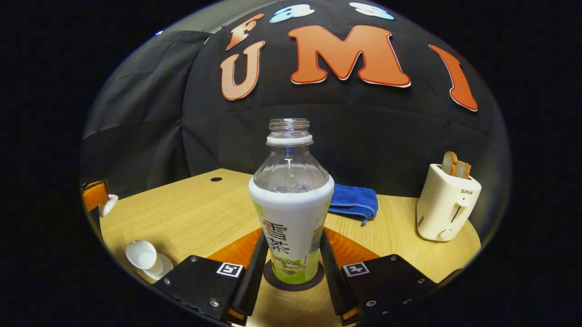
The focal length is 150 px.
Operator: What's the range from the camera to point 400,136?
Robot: 0.276 meters
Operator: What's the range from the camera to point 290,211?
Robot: 0.073 meters
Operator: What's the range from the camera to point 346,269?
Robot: 0.061 meters
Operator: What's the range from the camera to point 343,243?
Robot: 0.100 meters
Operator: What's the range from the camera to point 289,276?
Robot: 0.112 meters
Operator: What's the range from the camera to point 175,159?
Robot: 0.639 meters
